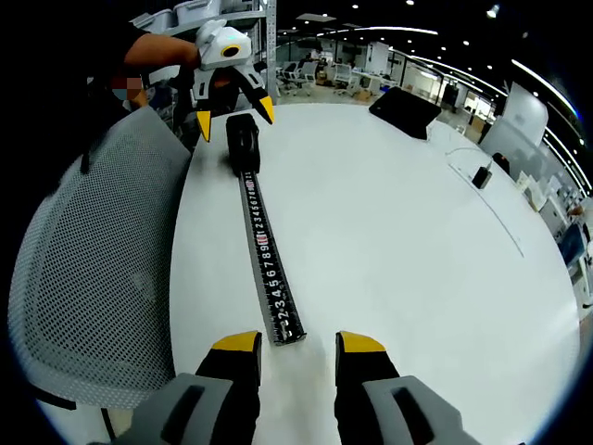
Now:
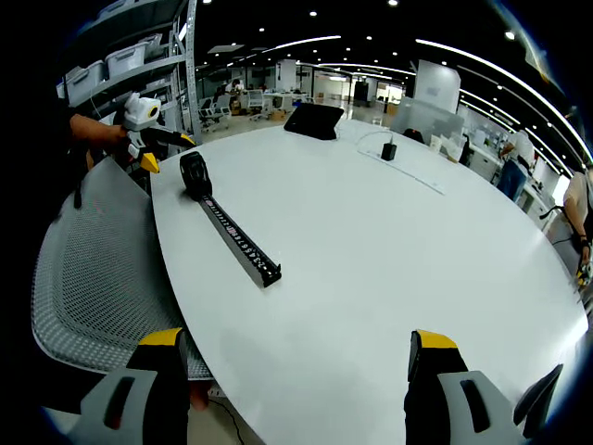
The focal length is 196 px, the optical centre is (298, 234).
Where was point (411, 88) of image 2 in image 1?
[501, 109]
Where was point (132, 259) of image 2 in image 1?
[136, 236]
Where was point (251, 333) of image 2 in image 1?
hidden
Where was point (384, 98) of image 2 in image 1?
[472, 109]
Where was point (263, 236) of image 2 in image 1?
[303, 258]
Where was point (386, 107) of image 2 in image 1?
[472, 119]
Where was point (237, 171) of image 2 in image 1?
[300, 148]
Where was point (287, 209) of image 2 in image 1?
[348, 224]
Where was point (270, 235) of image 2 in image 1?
[312, 258]
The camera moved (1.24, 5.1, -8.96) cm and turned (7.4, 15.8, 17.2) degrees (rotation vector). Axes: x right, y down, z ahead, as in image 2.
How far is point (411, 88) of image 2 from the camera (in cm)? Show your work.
Match in image 1: (501, 109)
Lens distortion: too large to triangulate
Depth ~ 368.3 cm
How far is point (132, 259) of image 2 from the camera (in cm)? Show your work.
Match in image 1: (136, 236)
Lens distortion: too large to triangulate
Depth ~ 20.5 cm
